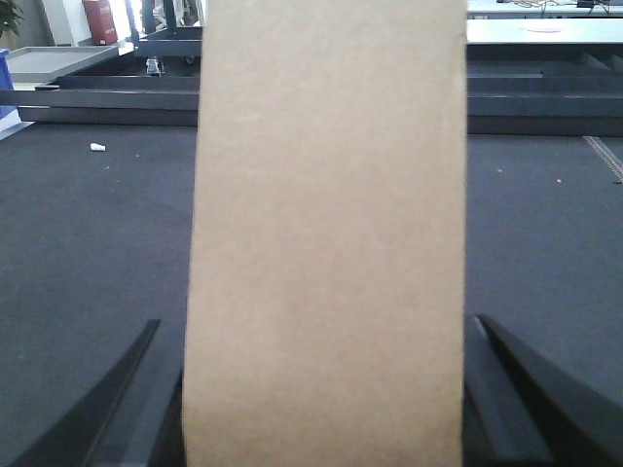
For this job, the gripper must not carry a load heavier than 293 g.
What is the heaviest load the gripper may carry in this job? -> 293 g
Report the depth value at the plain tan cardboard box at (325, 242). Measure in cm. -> 8.2
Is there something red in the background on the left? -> Yes, there is a red object at the upper left.
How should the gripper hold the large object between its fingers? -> Hold it firmly enough that it doesn't slip, but gently enough not to crush its sides.
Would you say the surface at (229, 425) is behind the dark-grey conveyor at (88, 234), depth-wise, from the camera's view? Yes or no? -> no
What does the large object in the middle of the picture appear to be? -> A plain tan cardboard box
